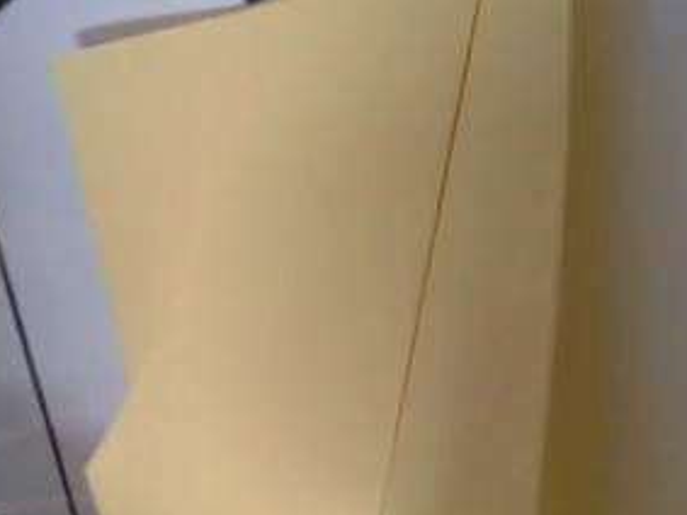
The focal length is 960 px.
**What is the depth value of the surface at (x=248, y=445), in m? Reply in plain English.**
In camera coordinates, the surface at (x=248, y=445) has a depth of 0.13 metres.

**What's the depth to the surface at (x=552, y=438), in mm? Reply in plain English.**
The surface at (x=552, y=438) lies at roughly 93 millimetres from the camera.

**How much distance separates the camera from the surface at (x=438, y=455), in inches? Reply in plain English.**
The estimated depth of the surface at (x=438, y=455) from the camera is 4 inches.

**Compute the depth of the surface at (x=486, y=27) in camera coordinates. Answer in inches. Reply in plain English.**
The distance between the lens and the surface at (x=486, y=27) is 4 inches.

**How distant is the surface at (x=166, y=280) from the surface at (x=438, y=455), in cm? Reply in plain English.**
The surface at (x=438, y=455) and the surface at (x=166, y=280) are 6 centimetres apart.

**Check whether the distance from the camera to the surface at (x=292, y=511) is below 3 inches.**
Nope.

